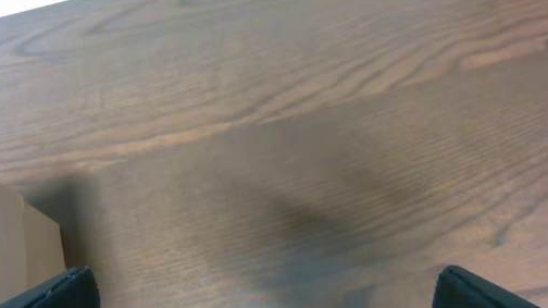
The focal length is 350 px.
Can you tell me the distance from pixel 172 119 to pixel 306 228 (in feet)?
0.623

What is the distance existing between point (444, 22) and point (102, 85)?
41.7 cm

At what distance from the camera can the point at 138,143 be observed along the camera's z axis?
0.367 metres

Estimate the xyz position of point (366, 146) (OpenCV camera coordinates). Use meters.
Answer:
(0.088, -0.007, 0.338)

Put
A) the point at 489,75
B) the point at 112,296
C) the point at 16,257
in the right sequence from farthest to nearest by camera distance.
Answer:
the point at 489,75 → the point at 112,296 → the point at 16,257

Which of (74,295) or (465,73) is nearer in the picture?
(74,295)

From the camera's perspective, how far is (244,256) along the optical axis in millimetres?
288

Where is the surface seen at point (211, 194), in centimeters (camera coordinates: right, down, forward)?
(-5.8, 3.7, 32.4)

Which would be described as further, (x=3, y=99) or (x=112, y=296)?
(x=3, y=99)

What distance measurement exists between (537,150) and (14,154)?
1.711 ft

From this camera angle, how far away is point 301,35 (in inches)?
17.28

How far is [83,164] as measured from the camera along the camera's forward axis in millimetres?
358

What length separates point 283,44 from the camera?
43.3 centimetres

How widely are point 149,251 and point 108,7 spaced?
0.397 meters

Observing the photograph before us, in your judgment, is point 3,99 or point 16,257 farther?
point 3,99

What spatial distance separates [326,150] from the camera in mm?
340

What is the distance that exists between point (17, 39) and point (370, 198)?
0.529 m

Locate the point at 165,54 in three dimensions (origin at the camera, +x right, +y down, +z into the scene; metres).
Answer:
(-0.137, -0.125, 0.444)

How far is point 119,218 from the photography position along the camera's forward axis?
0.319 meters

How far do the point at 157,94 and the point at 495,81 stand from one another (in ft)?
1.197

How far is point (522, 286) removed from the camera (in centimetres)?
25.6

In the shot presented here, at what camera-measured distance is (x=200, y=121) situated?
0.376 meters

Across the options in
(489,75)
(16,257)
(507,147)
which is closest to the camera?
(16,257)
